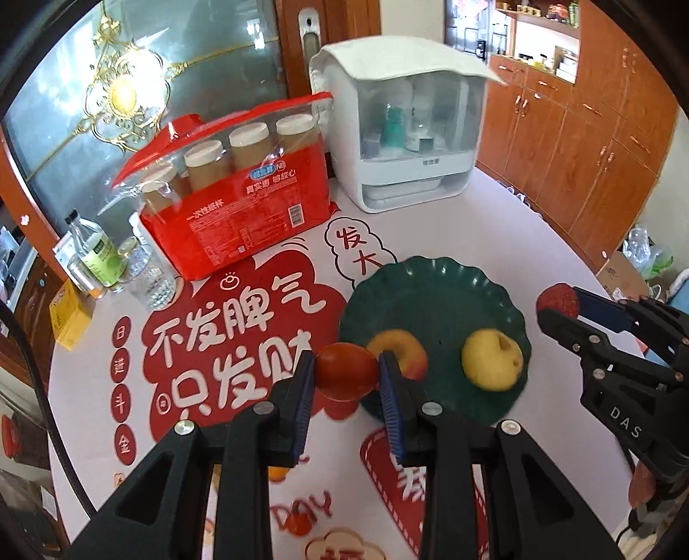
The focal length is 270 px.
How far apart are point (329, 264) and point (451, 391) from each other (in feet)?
0.81

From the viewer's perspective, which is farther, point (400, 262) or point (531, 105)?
point (531, 105)

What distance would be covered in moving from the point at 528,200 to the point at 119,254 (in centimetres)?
219.9

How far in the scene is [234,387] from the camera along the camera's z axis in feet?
0.96

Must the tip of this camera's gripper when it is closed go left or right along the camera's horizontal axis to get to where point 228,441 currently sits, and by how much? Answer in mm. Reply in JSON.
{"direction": "left", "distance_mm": 30}

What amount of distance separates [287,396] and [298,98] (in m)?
0.37

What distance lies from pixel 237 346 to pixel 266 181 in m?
0.22

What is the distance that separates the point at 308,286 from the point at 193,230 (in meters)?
0.18

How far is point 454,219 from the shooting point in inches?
17.26

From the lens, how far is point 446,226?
1.405 feet

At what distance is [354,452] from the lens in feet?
0.80

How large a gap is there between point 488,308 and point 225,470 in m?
0.34

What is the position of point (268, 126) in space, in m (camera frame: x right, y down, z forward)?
(-0.100, -0.224, 0.299)

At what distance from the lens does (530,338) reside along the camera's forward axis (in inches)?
11.70

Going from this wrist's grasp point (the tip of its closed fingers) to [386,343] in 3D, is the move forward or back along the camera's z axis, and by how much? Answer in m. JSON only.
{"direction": "forward", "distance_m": 0.120}

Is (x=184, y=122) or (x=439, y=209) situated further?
(x=439, y=209)

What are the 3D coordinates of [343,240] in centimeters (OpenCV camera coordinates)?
(0.1, -8.3, 42.2)

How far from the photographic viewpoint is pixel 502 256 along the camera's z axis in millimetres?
381

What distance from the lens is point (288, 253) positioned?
41.4 cm

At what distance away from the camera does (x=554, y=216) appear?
1340mm

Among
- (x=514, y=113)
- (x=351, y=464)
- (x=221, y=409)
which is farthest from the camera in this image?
(x=514, y=113)

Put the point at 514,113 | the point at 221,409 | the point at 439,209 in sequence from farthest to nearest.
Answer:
the point at 514,113, the point at 439,209, the point at 221,409

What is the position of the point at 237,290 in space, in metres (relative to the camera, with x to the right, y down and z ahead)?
(-0.159, -0.002, 0.377)

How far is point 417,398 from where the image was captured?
0.08 meters

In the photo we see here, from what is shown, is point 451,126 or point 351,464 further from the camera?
point 451,126

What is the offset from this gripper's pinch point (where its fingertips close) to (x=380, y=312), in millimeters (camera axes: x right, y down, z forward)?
(47, -10, 195)

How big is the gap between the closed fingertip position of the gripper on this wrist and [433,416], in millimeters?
67
